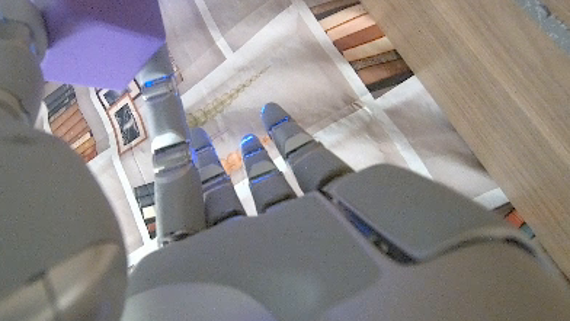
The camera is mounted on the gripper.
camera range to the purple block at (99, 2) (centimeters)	10.1
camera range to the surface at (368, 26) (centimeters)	54.9
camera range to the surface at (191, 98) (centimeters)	61.0
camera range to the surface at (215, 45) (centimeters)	59.9
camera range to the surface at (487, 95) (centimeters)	37.6
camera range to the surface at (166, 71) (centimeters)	13.5
